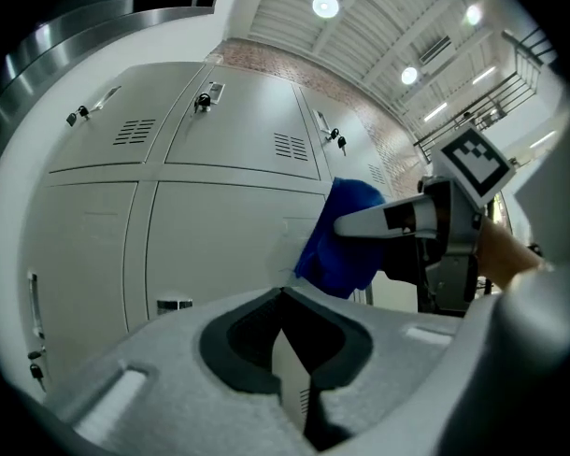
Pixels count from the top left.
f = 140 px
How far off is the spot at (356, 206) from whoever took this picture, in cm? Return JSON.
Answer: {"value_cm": 14.8}
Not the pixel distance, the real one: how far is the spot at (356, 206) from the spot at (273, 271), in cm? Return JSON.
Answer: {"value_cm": 12.8}
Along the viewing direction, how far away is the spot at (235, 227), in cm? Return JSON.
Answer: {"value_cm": 17.4}
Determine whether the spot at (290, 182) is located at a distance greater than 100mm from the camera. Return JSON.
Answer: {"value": true}
